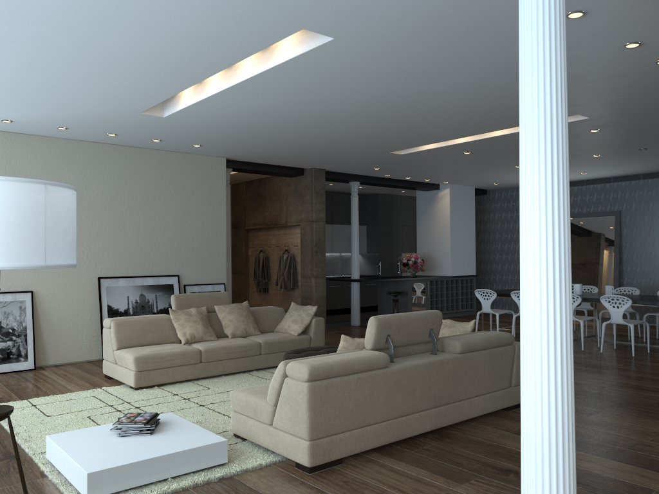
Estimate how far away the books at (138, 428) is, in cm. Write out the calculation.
Edge pixels: (117, 433), (158, 424)
Physical size: about 29.7 cm
Apparent size = sqrt((158 - 117)^2 + (433 - 424)^2) = 42 px
Focal length: about 570 px
Depth = focal length * physical size / apparent size = 570 * 29.7 / 42 = 403.1 cm
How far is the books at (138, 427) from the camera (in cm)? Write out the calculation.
Edge pixels: (110, 429), (159, 423)
Physical size: about 34.9 cm
Apparent size = sqrt((159 - 110)^2 + (429 - 423)^2) = 49 px
Depth = focal length * physical size / apparent size = 570 * 34.9 / 49 = 406.0 cm
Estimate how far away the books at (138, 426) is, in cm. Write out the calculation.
Edge pixels: (116, 429), (159, 420)
Physical size: about 31.0 cm
Apparent size = sqrt((159 - 116)^2 + (429 - 420)^2) = 44 px
Depth = focal length * physical size / apparent size = 570 * 31.0 / 44 = 401.6 cm
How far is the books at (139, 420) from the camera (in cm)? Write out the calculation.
Edge pixels: (116, 420), (156, 419)
Physical size: about 28.1 cm
Apparent size = sqrt((156 - 116)^2 + (420 - 419)^2) = 40 px
Depth = focal length * physical size / apparent size = 570 * 28.1 / 40 = 400.4 cm
